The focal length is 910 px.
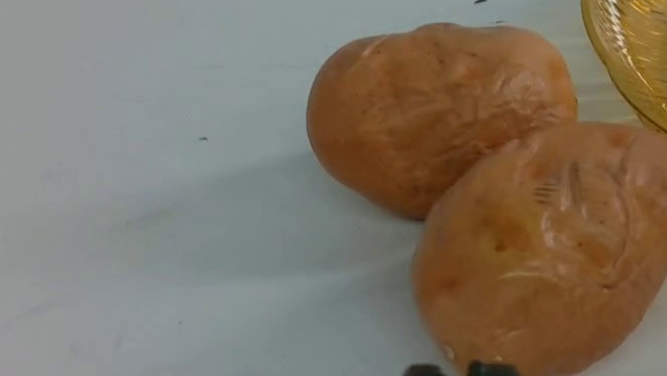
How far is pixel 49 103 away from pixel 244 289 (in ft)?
0.476

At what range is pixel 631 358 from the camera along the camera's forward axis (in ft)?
0.831

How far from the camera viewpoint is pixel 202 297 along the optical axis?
11.72 inches

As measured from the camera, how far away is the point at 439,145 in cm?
27.9

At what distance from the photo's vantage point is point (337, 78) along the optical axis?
290 millimetres

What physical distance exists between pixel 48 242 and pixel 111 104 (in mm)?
81

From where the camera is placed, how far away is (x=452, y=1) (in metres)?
0.422

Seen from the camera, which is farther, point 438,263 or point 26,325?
point 26,325

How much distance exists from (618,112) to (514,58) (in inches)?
2.95

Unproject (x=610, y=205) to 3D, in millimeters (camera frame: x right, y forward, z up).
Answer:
(70, 225, -4)

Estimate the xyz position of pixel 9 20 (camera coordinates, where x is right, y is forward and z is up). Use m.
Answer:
(-0.149, 0.449, 0.078)

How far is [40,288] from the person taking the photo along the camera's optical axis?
1.019 ft

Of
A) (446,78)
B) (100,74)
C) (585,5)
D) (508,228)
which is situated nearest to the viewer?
(508,228)

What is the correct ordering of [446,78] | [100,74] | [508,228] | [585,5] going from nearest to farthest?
[508,228] → [446,78] → [585,5] → [100,74]

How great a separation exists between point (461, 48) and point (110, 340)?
0.141 m

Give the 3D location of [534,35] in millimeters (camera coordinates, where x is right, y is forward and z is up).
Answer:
(67, 299, 51)

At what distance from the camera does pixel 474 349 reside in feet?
0.731

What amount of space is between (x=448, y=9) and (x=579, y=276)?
225mm

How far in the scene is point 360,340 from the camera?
276 mm

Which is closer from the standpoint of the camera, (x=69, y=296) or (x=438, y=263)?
(x=438, y=263)

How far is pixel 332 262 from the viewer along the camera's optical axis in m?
0.302

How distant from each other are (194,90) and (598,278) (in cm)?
21.9
